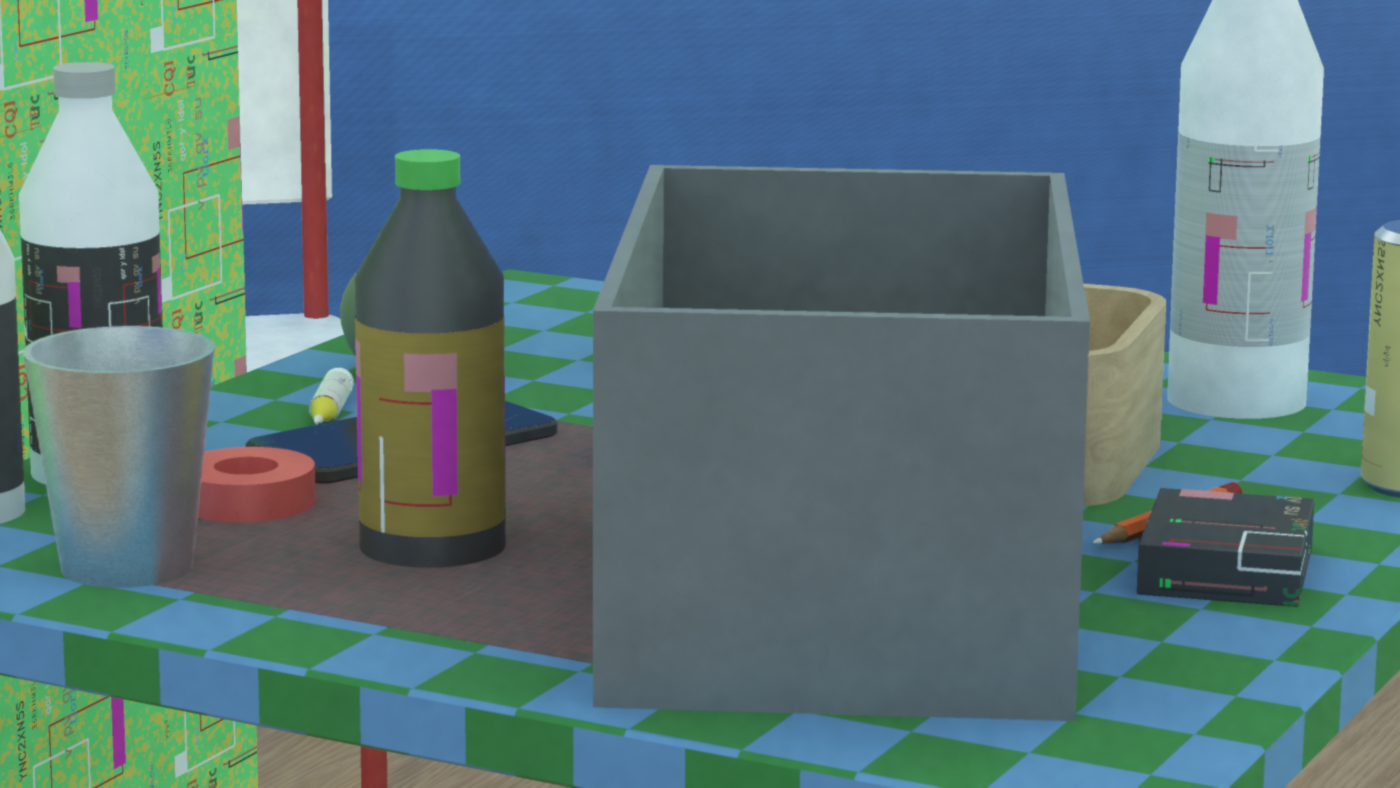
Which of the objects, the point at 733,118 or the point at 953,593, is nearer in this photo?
the point at 953,593

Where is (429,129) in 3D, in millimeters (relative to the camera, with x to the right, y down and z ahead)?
(-331, -323, 4359)

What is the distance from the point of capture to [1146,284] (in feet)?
15.22

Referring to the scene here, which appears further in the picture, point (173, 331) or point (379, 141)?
point (379, 141)

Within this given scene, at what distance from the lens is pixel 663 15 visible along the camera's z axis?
4.39 m

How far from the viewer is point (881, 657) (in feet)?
4.83

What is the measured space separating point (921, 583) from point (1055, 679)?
0.07m

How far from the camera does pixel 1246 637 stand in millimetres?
1578

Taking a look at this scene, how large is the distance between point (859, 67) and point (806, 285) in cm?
276.5

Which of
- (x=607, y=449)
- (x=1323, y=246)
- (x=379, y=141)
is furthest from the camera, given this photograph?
(x=1323, y=246)

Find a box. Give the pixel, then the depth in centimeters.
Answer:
(1226, 547), 162.3 centimeters

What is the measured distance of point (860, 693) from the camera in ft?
4.84

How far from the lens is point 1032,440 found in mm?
1443

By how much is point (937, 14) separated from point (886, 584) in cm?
307.4

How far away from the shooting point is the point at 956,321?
1.43 m

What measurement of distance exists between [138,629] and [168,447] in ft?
0.29

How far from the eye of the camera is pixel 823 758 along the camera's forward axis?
1430mm

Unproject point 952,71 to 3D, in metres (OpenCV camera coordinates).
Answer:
(0.319, -0.407, 4.502)
